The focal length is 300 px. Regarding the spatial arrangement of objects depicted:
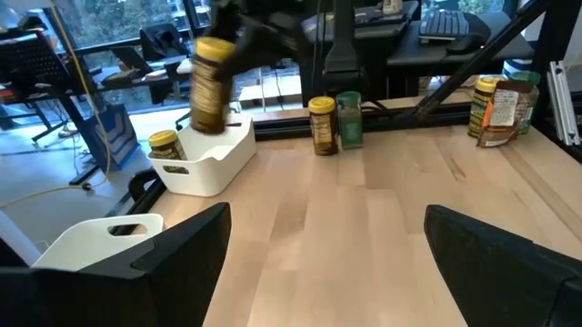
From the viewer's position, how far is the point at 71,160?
2.894 m

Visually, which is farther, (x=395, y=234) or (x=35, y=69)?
(x=35, y=69)

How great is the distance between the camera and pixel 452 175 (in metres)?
0.472

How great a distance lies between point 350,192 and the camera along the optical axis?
478 mm

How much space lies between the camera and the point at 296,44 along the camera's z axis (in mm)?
297

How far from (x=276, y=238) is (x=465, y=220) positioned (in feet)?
1.147

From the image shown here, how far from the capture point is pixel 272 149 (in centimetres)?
64.3

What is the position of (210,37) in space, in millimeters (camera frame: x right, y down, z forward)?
(-99, -154, 350)

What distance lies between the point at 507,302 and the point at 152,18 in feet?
12.593

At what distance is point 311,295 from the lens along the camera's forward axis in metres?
0.336

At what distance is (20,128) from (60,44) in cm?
246.3

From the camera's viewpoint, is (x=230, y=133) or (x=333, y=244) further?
(x=230, y=133)

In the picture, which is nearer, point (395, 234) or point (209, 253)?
point (209, 253)

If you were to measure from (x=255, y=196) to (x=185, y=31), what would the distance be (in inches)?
132.38

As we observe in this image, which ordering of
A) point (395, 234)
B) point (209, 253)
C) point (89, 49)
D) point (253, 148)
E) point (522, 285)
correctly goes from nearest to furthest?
point (522, 285) < point (209, 253) < point (395, 234) < point (253, 148) < point (89, 49)

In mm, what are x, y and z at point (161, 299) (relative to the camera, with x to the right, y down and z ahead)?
(-29, 29, 64)

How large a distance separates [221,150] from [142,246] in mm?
615

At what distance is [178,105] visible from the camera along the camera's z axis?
3.347 m

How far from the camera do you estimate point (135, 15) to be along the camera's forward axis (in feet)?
10.264

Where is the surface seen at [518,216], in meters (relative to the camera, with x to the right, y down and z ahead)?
(0.294, 0.066, 0.380)

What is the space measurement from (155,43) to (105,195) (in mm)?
1447

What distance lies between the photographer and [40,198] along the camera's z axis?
238.2cm

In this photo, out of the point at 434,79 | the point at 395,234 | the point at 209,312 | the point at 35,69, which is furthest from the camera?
the point at 35,69
